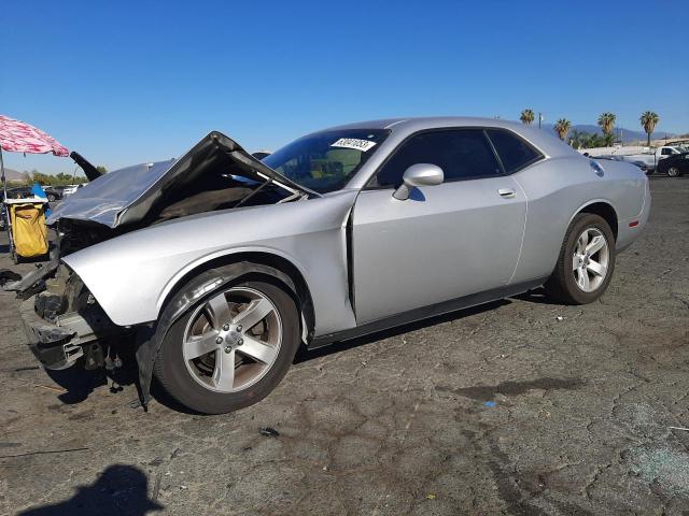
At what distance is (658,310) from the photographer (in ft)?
14.8

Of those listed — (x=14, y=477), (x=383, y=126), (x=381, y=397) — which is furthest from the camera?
(x=383, y=126)

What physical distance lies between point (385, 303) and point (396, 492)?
1334 mm

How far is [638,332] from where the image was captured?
400 cm

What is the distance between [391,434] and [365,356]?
1058 millimetres

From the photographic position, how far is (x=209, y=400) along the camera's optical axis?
2.86 m

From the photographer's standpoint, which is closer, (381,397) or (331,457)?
(331,457)

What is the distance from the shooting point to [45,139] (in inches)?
392

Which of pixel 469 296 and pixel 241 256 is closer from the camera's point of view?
pixel 241 256

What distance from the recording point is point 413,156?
11.9ft

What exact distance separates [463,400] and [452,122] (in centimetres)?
204

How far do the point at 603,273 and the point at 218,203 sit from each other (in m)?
3.36

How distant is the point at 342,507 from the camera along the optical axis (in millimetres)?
2141

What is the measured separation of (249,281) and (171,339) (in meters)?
0.49

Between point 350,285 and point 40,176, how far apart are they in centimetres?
6783

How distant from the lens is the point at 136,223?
2971mm

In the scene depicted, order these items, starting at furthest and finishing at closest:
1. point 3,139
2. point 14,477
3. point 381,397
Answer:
point 3,139 → point 381,397 → point 14,477

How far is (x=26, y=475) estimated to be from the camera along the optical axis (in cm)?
242

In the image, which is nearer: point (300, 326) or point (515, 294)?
point (300, 326)

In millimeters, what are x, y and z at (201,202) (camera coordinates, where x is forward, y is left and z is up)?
(3201, 837, 325)

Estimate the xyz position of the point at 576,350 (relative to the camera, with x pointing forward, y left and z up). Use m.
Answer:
(3.71, -1.58, -0.63)

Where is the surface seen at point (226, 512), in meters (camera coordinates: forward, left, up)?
(2.14, 0.46, -1.00)

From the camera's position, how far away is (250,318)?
2.95 m
